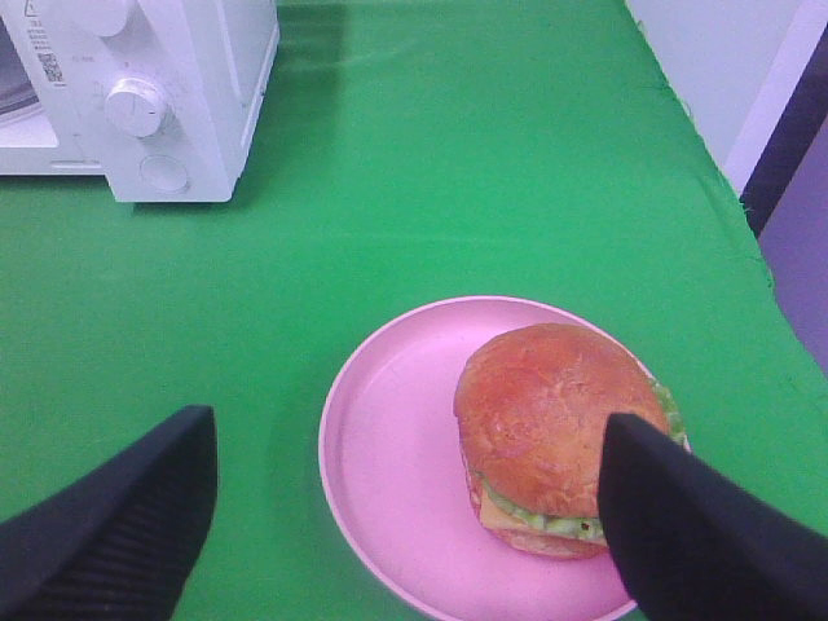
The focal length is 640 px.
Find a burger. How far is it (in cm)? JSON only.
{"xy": [549, 422], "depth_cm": 29.5}
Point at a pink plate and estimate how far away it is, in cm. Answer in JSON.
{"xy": [382, 446], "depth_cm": 38.1}
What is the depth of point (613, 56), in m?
0.709
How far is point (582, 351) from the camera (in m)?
0.314
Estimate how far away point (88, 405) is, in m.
0.410
